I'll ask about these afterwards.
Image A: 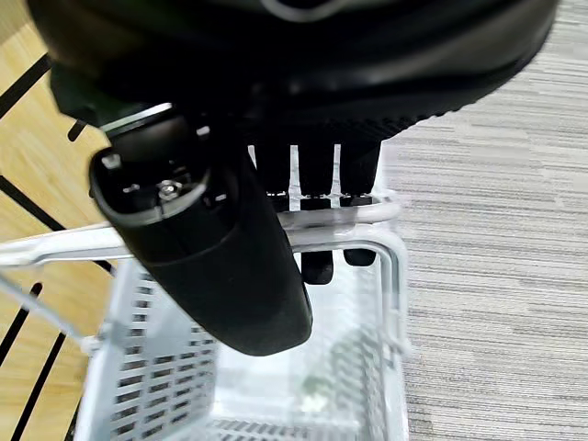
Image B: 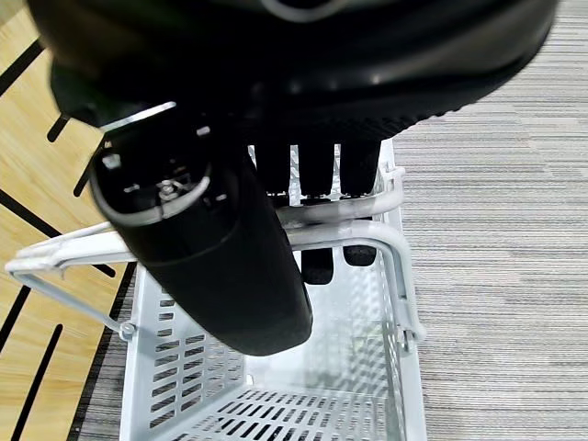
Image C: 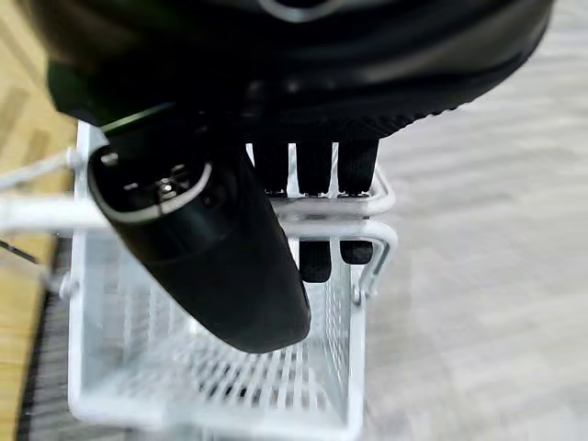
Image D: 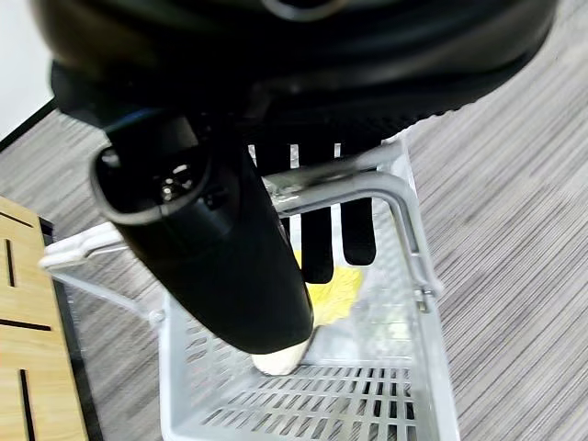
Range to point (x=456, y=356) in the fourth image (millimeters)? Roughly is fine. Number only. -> 509
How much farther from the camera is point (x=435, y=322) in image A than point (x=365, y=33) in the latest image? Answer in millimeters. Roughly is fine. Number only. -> 575
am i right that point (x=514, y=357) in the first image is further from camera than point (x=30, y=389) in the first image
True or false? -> True.
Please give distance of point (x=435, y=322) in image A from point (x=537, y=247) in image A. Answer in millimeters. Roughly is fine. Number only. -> 354
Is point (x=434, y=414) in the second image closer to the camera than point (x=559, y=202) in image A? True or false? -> True.
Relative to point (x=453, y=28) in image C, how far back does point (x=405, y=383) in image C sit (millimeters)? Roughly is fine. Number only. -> 509
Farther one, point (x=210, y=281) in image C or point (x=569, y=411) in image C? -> point (x=569, y=411) in image C
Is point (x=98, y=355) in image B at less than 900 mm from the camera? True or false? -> True.
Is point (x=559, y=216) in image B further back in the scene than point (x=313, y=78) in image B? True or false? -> True.
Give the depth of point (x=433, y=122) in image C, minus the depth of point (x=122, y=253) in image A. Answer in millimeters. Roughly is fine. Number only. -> 807
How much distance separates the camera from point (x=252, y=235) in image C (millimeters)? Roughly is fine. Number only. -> 65
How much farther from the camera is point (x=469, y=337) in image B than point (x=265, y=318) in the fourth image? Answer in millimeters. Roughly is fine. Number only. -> 497
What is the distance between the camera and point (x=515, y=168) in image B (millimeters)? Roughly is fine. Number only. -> 792
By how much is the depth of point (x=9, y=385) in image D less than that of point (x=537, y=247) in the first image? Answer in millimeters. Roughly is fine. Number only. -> 169
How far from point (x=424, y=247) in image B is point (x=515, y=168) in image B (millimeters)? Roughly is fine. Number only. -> 390
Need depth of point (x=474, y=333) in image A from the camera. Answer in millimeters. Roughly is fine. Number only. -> 600
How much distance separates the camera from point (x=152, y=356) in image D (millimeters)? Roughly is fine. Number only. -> 708
